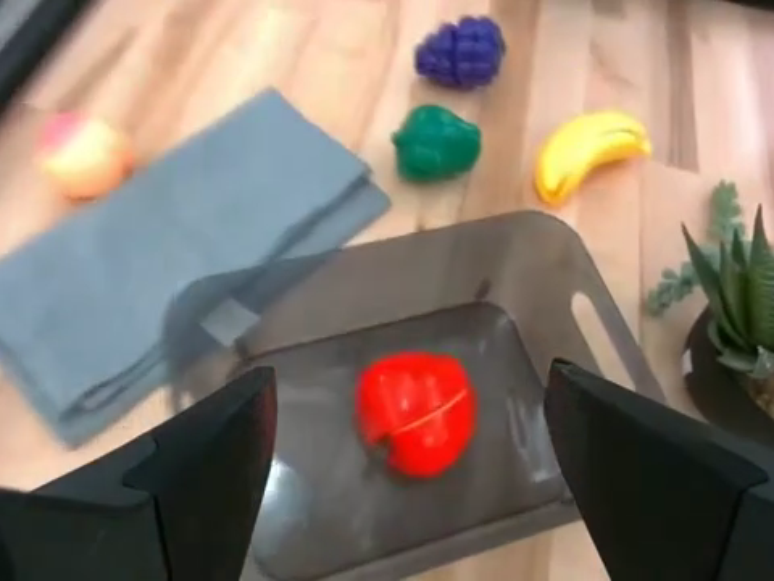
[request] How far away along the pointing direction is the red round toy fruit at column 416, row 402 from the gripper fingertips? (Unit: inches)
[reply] 4.3 in.
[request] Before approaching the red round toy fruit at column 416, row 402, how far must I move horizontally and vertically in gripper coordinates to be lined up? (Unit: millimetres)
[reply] Right: 15 mm; down: 71 mm.
